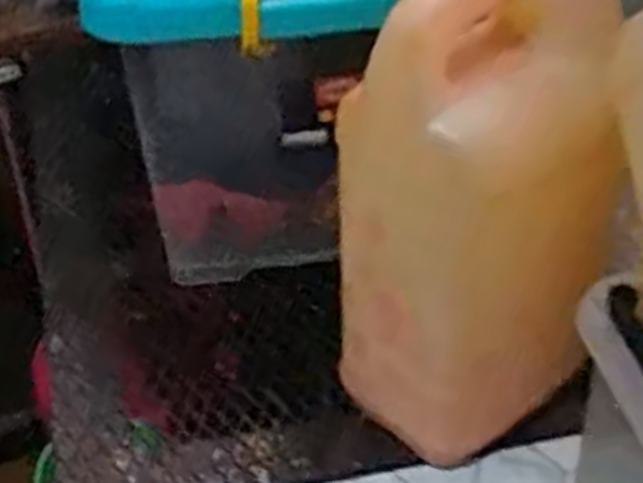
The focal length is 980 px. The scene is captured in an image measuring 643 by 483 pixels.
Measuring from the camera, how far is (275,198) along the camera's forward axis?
80.0 cm

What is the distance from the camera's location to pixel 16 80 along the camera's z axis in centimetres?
118.3

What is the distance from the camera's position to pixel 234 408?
74.1 cm

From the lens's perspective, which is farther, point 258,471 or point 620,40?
point 258,471

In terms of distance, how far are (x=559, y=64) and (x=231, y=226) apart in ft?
1.159

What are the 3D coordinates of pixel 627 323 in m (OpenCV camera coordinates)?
(0.167, 0.046, 0.557)

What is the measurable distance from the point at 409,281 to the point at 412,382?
2.76 inches

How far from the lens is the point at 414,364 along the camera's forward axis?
2.167 feet

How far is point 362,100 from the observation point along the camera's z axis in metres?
0.623

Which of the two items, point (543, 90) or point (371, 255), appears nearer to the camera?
point (543, 90)

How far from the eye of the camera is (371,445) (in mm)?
710

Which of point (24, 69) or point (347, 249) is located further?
point (24, 69)

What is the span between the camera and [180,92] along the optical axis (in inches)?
28.44

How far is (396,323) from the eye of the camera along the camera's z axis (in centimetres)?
65.7

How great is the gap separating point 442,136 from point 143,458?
1.041ft

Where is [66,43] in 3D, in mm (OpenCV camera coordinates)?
(-304, -236, 1168)

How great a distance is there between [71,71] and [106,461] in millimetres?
622

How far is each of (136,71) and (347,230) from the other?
212 millimetres

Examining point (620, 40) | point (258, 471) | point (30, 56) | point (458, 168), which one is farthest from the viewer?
point (30, 56)

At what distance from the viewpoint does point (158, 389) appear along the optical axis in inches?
30.26

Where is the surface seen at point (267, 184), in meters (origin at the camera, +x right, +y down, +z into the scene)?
(-0.045, -0.045, 0.794)

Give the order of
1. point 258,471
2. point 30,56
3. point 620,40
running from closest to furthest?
point 620,40, point 258,471, point 30,56

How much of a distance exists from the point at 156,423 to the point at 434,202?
0.914 feet
